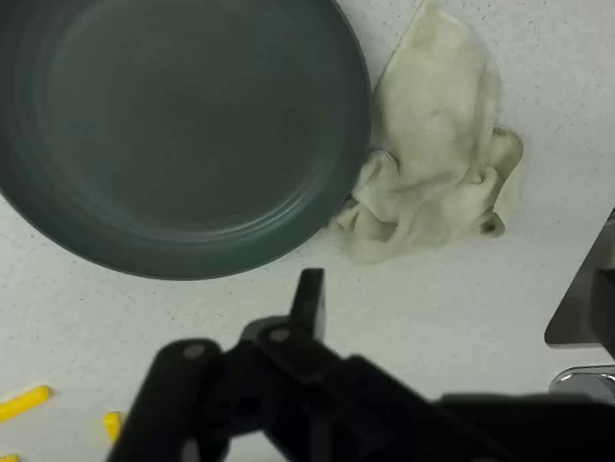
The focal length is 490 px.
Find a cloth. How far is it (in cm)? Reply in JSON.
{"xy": [436, 185], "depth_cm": 38.2}
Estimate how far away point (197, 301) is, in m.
0.44
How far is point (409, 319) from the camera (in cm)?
53.5
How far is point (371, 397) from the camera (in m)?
0.09
